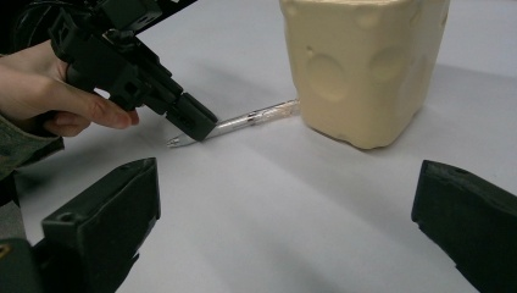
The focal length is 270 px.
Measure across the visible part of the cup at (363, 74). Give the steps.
True span ≈ 9.5 cm
Opposite edges: (292, 74), (431, 74)
Span in pixels = 431 - 292 = 139 px
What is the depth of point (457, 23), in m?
0.273
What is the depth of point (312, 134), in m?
0.222
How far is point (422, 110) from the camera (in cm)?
20.7
